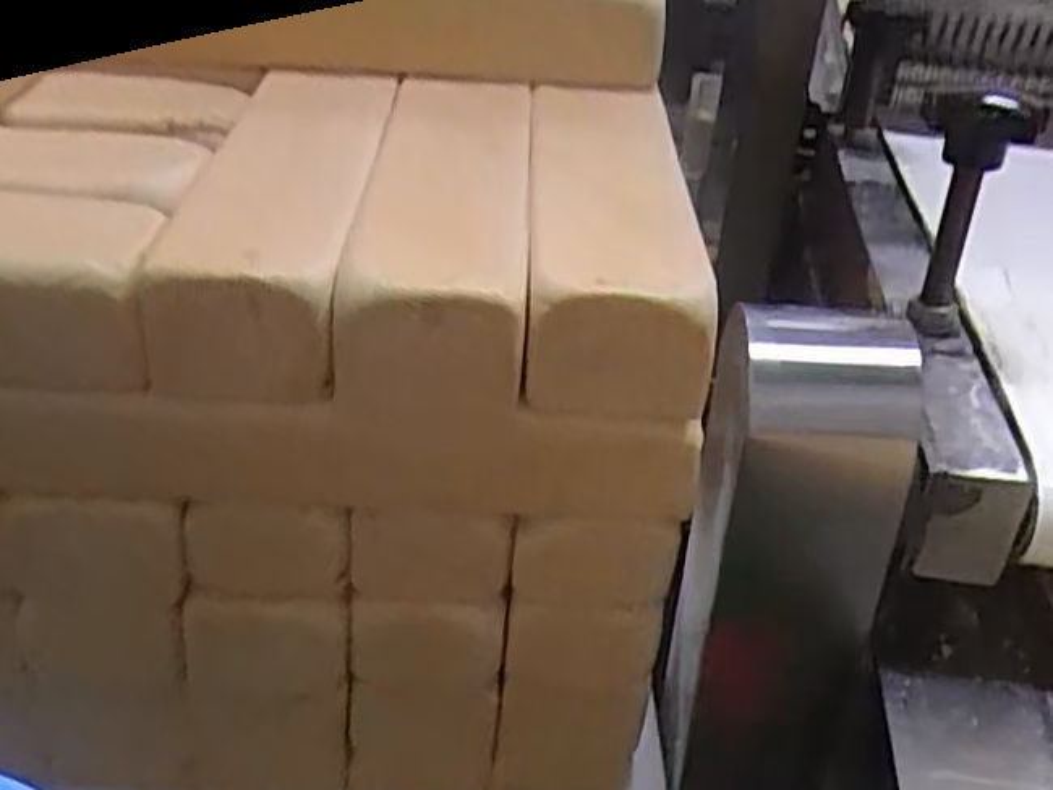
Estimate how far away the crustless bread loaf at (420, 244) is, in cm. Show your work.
Edges: (438, 81), (420, 408)
True span ≈ 16.3 cm
Span in pixels = √((438 - 420)² + (408 - 81)²) = 327 px
Focal length ≈ 1090 px
Distance = focal length × true span / span in pixels = 1090 × 16.3 / 327 = 54.3 cm
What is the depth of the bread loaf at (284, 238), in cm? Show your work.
Edges: (292, 72), (221, 400)
True span ≈ 16.4 cm
Span in pixels = √((292 - 221)² + (400 - 72)²) = 336 px
Distance = focal length × true span / span in pixels = 1090 × 16.4 / 336 = 53.2 cm
